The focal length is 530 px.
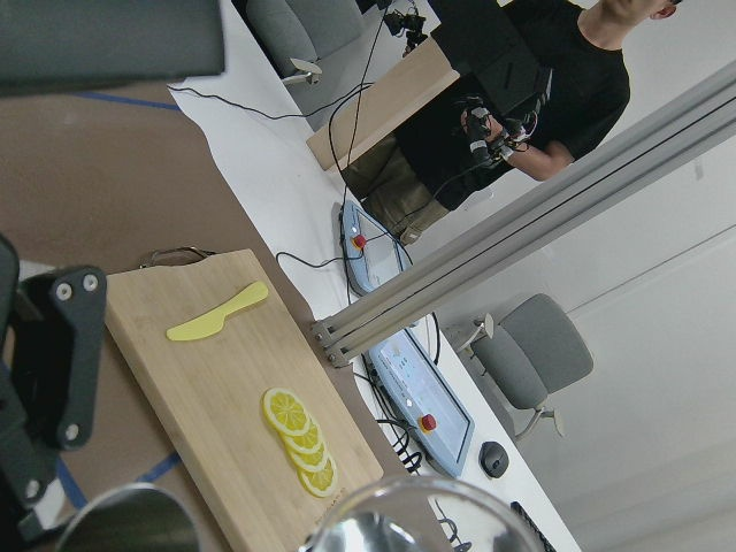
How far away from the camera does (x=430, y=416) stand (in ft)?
3.231

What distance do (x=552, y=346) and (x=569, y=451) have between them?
2.028 feet

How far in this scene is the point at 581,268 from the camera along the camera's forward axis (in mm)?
2412

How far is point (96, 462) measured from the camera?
1.306 feet

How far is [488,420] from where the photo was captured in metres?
1.340

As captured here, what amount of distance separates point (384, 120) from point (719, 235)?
1.710m

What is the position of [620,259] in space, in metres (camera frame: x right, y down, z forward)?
(1.109, -0.066, 2.350)

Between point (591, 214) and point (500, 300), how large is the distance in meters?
2.048

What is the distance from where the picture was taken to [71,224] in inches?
19.59

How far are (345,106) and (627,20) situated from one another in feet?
2.539

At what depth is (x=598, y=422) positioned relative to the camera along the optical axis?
2531mm

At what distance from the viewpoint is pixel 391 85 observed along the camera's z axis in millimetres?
1249

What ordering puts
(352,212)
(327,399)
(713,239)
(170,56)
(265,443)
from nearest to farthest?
(170,56)
(265,443)
(327,399)
(352,212)
(713,239)

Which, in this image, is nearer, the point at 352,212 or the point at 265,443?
the point at 265,443

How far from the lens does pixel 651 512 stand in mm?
2232

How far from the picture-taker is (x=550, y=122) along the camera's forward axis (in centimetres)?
153.2

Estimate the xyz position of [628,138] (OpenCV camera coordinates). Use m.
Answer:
(0.267, -0.140, 0.547)

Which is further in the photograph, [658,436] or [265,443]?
[658,436]

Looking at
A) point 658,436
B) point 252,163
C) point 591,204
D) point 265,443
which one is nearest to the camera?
point 265,443

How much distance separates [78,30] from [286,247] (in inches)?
36.54

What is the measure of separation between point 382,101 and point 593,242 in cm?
149.8

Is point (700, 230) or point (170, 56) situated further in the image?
point (700, 230)

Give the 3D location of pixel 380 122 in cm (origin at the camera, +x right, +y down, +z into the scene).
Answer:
(2.6, -36.4, 127.4)
